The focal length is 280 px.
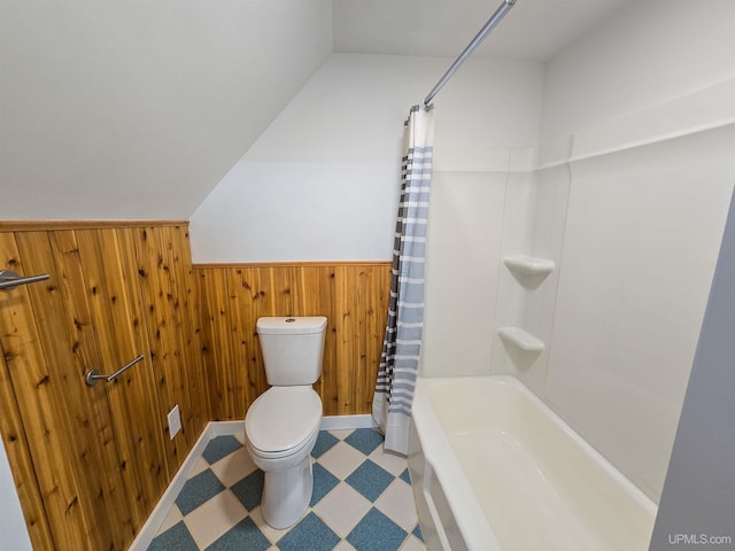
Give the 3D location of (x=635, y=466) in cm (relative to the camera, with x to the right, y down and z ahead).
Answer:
(107, 76, 113)

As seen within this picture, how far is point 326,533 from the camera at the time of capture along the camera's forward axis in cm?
129

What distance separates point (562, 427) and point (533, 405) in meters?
0.20

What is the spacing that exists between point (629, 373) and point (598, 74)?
1.32m

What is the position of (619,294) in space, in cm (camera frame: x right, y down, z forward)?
(106, 8, 120)

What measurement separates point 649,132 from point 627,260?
0.48 meters

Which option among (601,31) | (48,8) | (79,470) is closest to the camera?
(48,8)

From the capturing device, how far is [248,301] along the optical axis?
173 cm

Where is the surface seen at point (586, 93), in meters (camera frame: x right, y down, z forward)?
(1.05, -0.87, 1.36)

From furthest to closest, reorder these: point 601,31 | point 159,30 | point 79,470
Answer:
point 601,31, point 79,470, point 159,30

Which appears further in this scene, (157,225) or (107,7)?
(157,225)

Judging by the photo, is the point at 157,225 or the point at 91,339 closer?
the point at 91,339

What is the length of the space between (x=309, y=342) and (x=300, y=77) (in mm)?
1411

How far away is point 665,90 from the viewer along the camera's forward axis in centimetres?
104

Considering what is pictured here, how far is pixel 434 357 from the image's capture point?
186cm

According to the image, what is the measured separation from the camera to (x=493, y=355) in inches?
73.9

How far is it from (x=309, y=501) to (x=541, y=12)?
2518 mm

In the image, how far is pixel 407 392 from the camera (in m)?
1.64

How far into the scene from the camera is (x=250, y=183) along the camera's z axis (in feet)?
5.31

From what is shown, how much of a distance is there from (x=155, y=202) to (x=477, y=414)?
2109mm

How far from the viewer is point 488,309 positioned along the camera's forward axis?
5.98ft

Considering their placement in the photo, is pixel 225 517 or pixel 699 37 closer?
pixel 699 37

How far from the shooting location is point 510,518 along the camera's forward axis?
129cm
